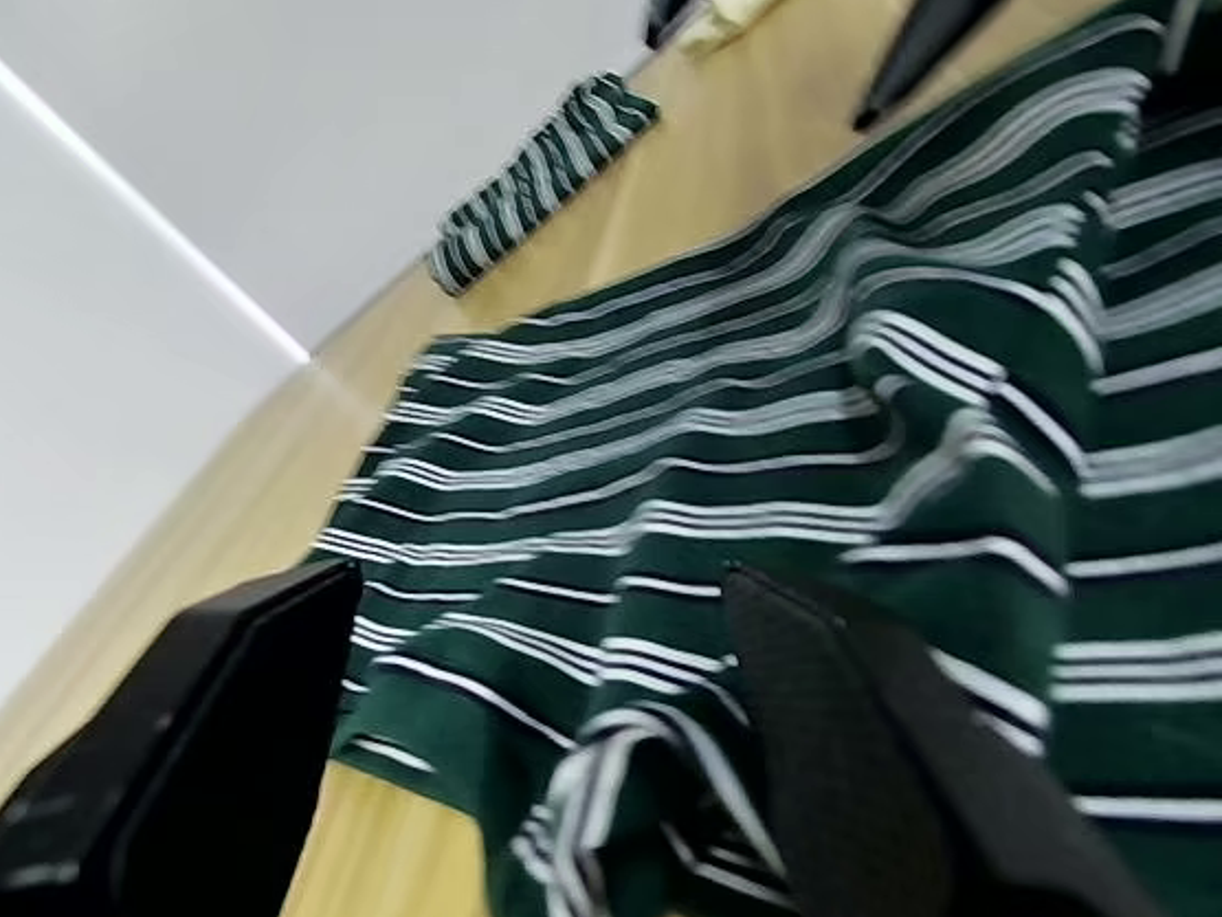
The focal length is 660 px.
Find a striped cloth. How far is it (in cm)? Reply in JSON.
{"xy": [598, 117], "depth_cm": 52.4}
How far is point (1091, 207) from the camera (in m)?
0.142
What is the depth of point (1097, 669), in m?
0.095
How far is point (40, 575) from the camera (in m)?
0.625
